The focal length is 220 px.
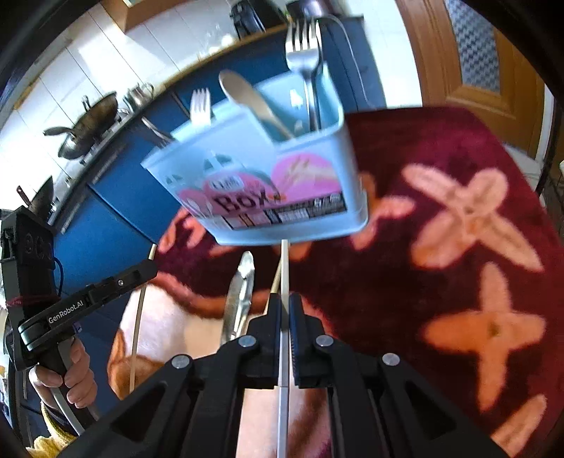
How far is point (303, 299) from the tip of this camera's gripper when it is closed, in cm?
4.7

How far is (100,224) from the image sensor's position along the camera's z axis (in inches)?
19.73

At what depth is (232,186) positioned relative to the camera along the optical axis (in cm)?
17.0

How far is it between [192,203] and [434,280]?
0.230m

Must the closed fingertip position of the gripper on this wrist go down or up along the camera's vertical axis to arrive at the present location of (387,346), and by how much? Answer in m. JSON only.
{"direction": "down", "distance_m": 0.032}

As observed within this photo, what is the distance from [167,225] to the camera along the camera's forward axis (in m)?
0.670

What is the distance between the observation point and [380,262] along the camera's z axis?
16.4 centimetres

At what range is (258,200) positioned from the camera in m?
0.181

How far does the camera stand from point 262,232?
0.222 meters

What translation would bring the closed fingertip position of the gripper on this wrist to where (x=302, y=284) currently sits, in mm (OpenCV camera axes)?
(16, -3, 52)

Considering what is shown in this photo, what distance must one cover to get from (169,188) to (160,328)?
0.547ft

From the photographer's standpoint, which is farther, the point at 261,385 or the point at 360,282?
the point at 360,282

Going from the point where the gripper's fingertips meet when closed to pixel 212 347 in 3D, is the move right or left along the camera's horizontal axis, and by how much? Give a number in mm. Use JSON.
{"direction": "left", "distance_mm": 68}

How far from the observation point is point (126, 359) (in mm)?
214

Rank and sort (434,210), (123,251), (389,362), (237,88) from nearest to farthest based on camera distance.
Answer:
(389,362) → (237,88) → (434,210) → (123,251)

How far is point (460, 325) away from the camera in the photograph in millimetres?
102

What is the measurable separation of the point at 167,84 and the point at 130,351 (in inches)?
26.24

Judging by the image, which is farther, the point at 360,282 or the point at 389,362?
the point at 360,282

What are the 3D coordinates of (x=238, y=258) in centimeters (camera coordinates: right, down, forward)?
(-4.9, 1.6, 23.6)

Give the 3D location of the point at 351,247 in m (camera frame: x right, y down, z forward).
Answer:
(0.062, 0.002, 0.187)

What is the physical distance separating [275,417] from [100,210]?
2.317 ft

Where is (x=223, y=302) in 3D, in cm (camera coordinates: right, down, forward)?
(-5.9, 5.8, 20.6)

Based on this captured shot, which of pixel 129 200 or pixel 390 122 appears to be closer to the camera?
pixel 390 122

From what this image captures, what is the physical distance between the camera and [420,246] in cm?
15.5

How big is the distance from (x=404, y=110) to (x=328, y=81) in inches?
10.51

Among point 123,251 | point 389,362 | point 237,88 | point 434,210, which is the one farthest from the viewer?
point 123,251

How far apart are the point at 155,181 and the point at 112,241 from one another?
0.810ft
